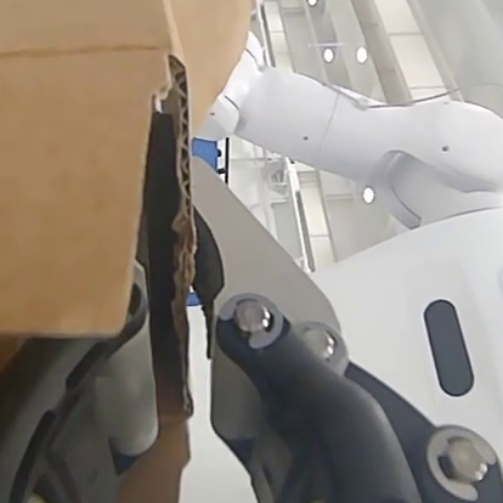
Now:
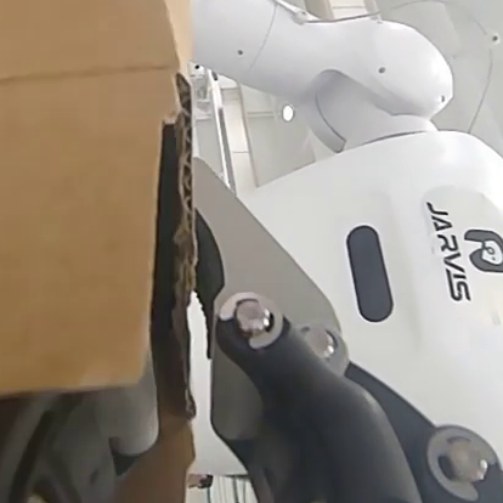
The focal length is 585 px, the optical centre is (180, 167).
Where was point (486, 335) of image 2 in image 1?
out of view
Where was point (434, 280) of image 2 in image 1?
out of view
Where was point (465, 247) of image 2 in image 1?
out of view
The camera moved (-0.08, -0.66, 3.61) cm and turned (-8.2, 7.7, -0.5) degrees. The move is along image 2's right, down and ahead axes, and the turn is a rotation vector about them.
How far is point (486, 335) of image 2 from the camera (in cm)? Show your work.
In image 1: out of view, so can't triangulate
Depth ≈ 36.2 cm
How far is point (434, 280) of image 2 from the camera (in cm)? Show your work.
In image 1: out of view, so can't triangulate
Depth ≈ 37.6 cm
